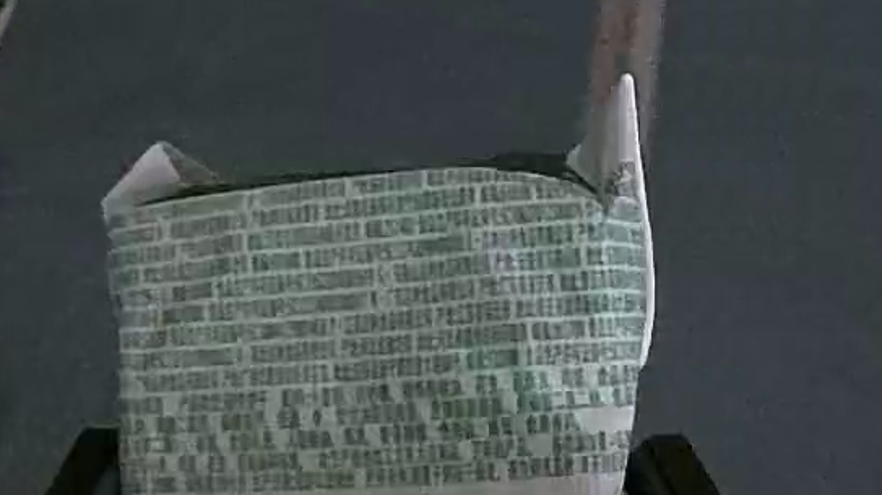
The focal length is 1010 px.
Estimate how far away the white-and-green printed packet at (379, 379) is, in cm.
11.1
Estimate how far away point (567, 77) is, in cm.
26.2
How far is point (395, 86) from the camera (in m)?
0.272
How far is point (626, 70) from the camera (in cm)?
25.9
